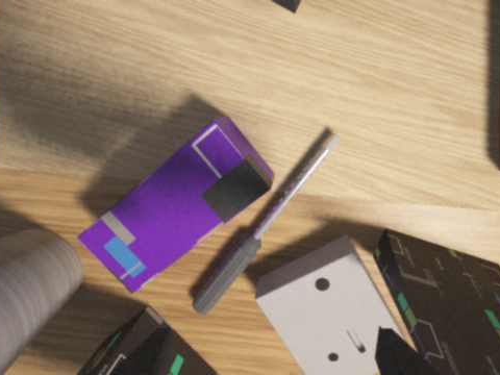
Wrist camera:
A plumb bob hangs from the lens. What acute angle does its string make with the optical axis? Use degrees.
~18°
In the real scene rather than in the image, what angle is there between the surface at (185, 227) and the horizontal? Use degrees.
~0°
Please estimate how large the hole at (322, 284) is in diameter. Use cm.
~1 cm
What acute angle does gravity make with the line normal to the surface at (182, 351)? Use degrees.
~90°
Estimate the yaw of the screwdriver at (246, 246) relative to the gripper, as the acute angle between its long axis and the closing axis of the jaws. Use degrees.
~53°
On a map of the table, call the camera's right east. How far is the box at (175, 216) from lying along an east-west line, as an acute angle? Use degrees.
~40°
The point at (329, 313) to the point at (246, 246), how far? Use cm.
~7 cm
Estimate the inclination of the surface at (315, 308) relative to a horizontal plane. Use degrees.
~0°
